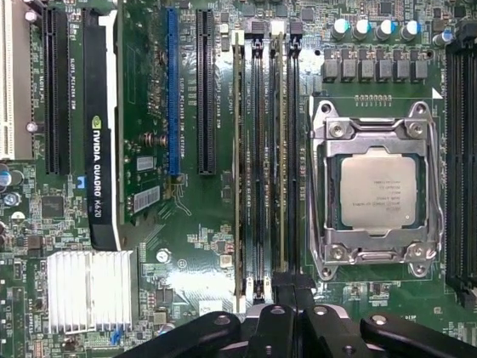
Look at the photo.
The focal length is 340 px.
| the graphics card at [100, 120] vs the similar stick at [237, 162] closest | graphics card |
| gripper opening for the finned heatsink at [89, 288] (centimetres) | 4.5 |
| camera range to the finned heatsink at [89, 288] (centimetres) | 18.0 |
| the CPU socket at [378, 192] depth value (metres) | 0.189 |
